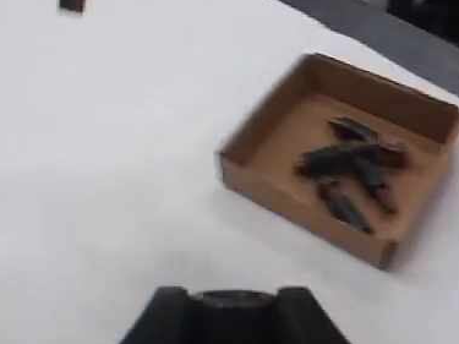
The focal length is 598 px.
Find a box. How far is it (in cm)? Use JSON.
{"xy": [269, 150], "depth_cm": 53.4}
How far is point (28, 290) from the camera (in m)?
0.447
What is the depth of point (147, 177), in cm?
51.6
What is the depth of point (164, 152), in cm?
53.5
